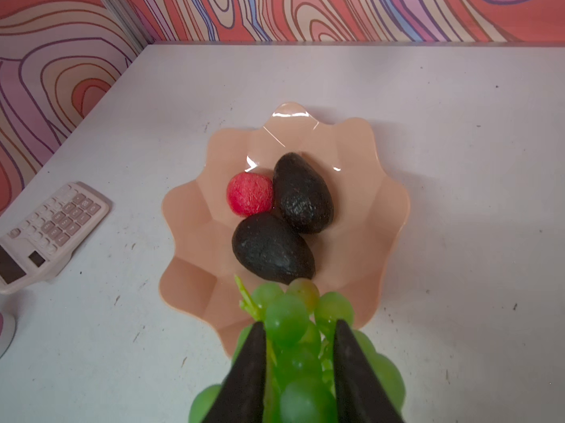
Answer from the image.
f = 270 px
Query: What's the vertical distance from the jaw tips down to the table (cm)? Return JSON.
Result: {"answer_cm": 18.7}
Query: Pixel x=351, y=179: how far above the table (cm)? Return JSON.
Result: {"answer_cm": 2.8}
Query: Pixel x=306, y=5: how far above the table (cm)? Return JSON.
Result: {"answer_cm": 4.5}
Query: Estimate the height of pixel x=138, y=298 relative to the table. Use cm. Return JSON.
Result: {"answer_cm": 0.0}
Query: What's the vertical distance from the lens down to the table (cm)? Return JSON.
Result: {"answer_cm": 29.0}
